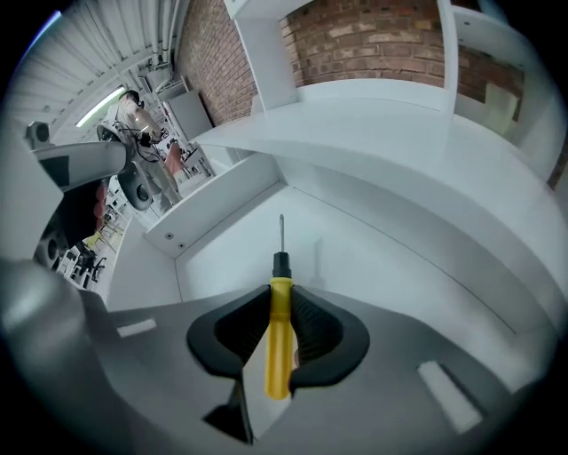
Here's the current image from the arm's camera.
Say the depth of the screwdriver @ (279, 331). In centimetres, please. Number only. 9.0
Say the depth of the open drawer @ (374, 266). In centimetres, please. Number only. 14.4
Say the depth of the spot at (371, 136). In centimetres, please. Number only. 6.9
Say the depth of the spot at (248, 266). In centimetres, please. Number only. 19.0
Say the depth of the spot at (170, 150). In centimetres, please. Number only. 209.0
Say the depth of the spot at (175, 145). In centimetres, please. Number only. 214.8
